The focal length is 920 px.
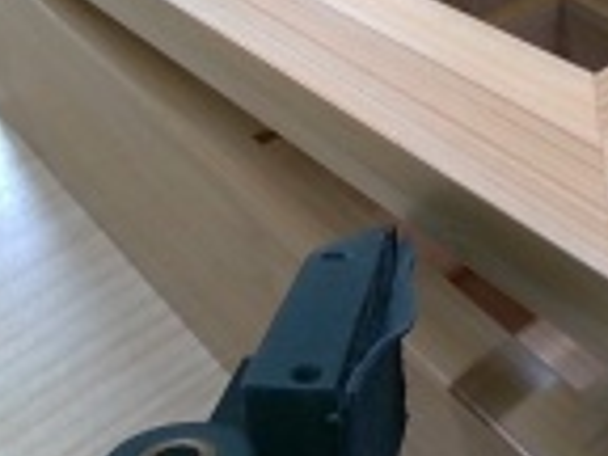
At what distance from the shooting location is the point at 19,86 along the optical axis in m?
0.248

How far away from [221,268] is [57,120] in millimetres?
76

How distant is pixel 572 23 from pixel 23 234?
15.2cm

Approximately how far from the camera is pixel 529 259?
8.2cm

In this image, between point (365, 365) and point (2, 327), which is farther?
point (2, 327)

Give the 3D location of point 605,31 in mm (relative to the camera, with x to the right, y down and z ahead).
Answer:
(57, -38, 169)

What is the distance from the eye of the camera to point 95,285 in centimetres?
23.9

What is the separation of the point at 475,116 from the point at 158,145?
95mm

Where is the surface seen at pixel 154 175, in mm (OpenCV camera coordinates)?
(-28, -10, 187)

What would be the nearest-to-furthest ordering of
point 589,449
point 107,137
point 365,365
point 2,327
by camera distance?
point 365,365, point 589,449, point 107,137, point 2,327

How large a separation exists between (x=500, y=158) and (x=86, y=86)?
127mm

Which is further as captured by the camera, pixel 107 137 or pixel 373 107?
pixel 107 137

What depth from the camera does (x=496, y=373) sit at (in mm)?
117

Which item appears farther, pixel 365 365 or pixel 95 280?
pixel 95 280

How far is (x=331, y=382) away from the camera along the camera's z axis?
0.071 m

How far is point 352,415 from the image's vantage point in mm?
72

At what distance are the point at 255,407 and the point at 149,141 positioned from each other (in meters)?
0.113

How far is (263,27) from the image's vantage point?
0.114 meters

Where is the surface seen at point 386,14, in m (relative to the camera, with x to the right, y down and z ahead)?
(0.010, -0.026, 0.111)

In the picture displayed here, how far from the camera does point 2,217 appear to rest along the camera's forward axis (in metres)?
0.260

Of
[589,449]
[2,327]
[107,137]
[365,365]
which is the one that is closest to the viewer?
[365,365]

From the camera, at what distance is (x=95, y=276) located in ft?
0.789

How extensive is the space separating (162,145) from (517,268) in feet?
0.331
